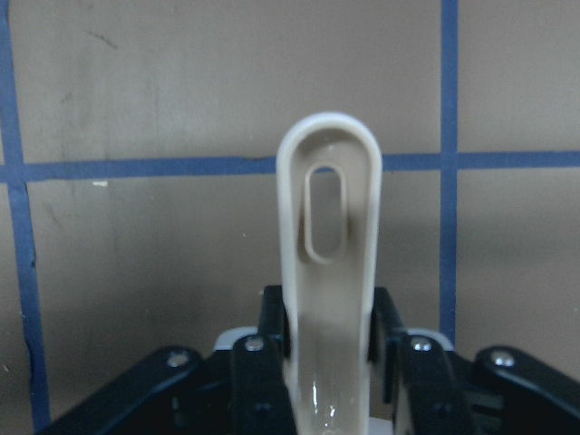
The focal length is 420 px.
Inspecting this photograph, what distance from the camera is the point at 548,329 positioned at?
24.8cm

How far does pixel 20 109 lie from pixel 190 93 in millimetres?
90

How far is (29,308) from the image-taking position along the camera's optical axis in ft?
0.753

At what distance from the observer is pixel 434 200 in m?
0.239

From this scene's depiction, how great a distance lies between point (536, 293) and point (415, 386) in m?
0.196

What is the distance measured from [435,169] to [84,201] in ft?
0.639

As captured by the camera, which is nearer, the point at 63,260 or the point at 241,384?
the point at 241,384

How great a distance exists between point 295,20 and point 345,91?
1.84 inches

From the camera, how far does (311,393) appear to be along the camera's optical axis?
0.164m

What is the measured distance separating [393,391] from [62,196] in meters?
0.198

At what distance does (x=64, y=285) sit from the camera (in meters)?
0.230

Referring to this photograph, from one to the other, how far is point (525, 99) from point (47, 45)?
0.865 ft

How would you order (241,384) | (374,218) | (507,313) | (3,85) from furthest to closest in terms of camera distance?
(507,313)
(3,85)
(374,218)
(241,384)

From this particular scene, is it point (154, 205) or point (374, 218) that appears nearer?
point (374, 218)

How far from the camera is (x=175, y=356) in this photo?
10.3 cm

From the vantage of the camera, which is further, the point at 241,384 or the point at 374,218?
the point at 374,218

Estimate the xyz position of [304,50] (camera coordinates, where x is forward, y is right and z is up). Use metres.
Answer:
(0.229, 0.006, 0.091)

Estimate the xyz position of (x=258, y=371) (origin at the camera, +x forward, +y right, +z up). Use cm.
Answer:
(9.6, -0.8, -3.6)

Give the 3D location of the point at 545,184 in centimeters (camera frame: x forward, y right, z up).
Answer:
(24.2, 14.5, 1.9)

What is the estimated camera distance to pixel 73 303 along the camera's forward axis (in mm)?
231

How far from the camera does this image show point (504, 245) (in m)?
0.243

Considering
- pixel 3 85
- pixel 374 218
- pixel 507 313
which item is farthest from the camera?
pixel 507 313

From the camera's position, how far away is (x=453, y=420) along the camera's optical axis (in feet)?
0.257
